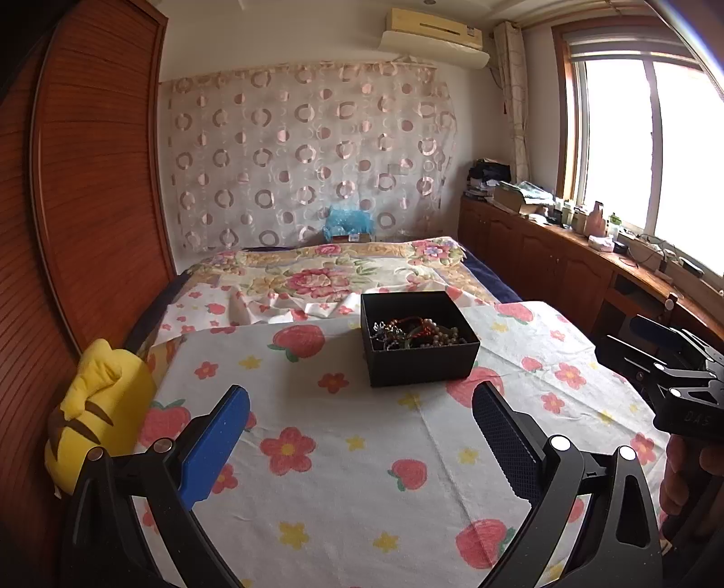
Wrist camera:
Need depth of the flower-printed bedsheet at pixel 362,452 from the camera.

About 24.3 cm.

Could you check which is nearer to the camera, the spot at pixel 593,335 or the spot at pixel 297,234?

The spot at pixel 593,335.

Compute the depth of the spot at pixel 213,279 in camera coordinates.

About 109.6 cm.

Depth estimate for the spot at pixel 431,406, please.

About 29.1 cm.

